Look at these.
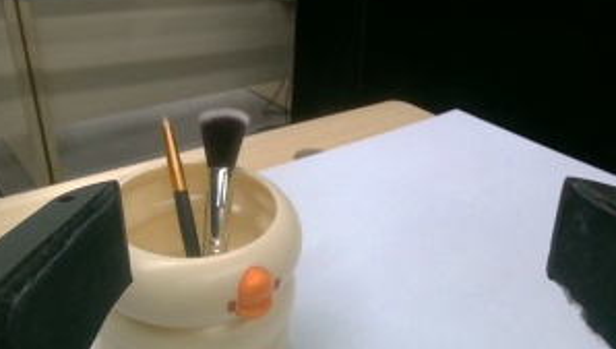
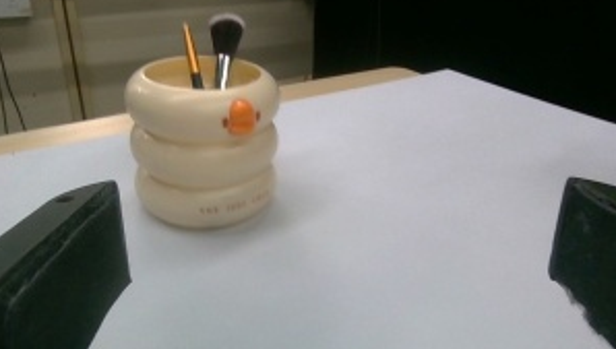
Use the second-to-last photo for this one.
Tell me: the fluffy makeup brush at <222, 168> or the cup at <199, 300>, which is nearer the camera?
cup
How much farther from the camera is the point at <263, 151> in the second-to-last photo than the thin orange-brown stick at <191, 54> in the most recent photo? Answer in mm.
187
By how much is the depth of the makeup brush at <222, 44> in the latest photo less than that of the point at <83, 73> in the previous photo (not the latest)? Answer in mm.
1020
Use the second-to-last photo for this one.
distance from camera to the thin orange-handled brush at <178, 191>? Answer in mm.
229
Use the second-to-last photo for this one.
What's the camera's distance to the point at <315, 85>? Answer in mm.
1520
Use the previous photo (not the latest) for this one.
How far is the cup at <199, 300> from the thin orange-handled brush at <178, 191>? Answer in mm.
72
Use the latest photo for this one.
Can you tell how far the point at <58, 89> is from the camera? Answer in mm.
1364
